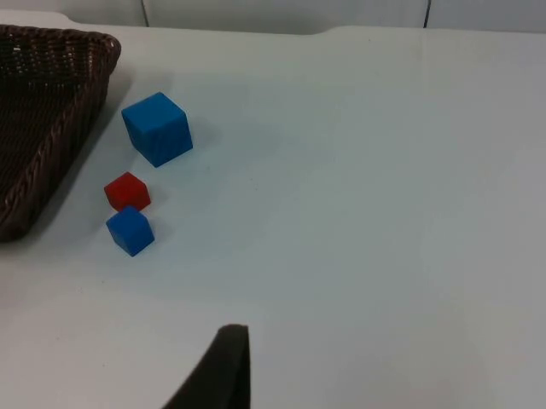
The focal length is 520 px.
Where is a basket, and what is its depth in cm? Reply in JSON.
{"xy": [55, 72], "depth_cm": 62.8}
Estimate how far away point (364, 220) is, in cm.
50.5
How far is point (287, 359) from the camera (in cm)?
41.3
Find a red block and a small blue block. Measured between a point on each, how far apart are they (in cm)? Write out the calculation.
Red block: pixel (128, 191), depth ≈ 50.8 cm
Small blue block: pixel (130, 229), depth ≈ 47.3 cm
Difference in the image plane ≈ 3.8 cm
Depth difference = 50.8 - 47.3 = 3.5 cm
Distance = √(difference in the image plane² + depth difference²) = √(3.8² + 3.5²) = 5.2 cm
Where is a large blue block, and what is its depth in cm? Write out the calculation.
Position in the image: (156, 123)
Edge pixels: (144, 99), (173, 158)
Size in the image = √((173 - 144)² + (158 - 99)²) = 66 px
Physical size ≈ 6.7 cm
Depth = focal length × physical size / size in the image = 520 × 6.7 / 66 = 52.8 cm
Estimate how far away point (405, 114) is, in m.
0.61
